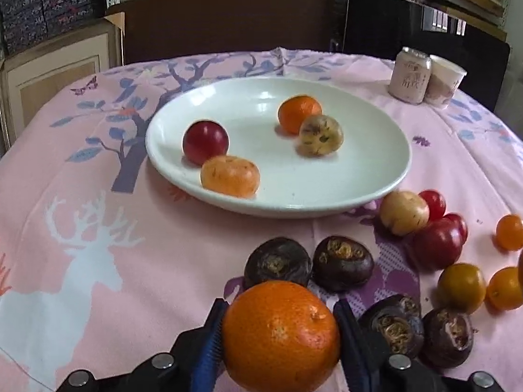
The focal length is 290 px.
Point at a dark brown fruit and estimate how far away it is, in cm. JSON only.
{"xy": [280, 257], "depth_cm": 17.8}
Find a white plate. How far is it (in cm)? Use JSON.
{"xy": [298, 187], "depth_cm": 24.0}
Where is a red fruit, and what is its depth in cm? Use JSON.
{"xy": [437, 204], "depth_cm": 21.7}
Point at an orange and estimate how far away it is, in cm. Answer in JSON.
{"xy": [280, 336], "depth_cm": 9.0}
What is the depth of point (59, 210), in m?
0.205
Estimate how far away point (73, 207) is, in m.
0.211
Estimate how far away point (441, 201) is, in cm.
21.9
